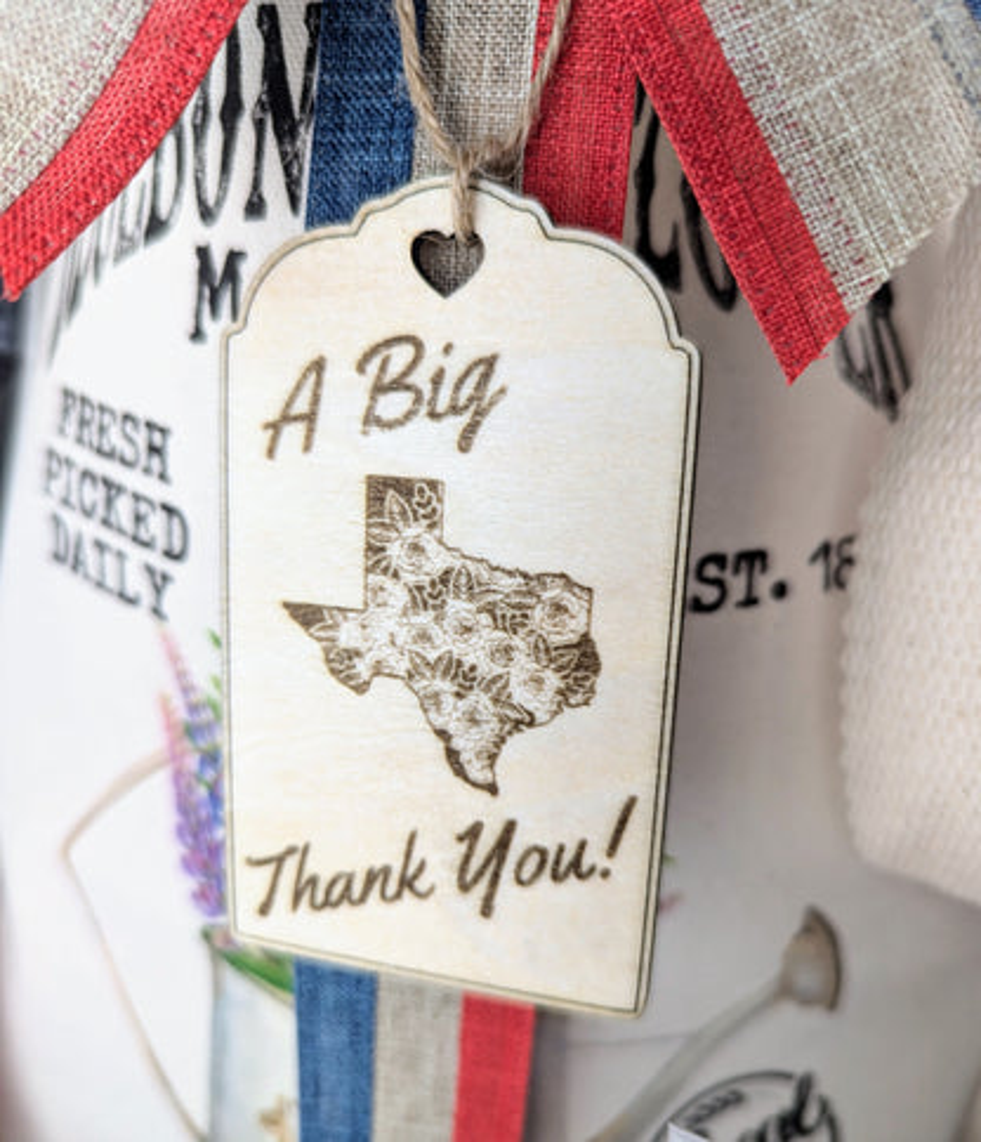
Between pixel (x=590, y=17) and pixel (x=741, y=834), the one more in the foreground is pixel (x=590, y=17).
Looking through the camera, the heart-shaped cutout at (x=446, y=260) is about 21.7 centimetres away.
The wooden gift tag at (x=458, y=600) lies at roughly 22.1 centimetres from the camera.
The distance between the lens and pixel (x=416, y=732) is 22.4 centimetres.
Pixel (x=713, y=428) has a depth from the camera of 23.6 centimetres.
